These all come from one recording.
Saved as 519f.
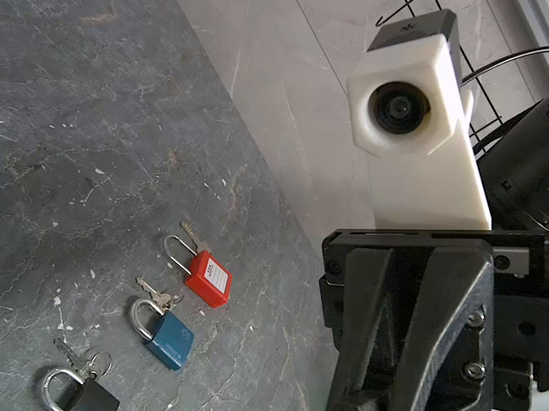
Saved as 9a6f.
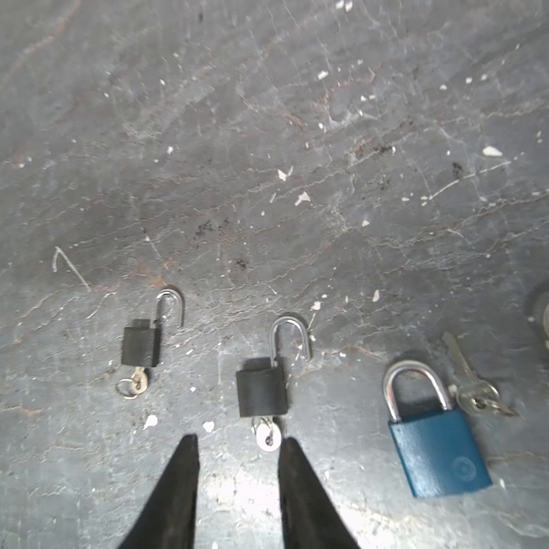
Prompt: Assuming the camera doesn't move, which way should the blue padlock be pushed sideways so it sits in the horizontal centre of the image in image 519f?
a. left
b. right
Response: b

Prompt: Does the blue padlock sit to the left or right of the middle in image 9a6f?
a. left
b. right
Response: b

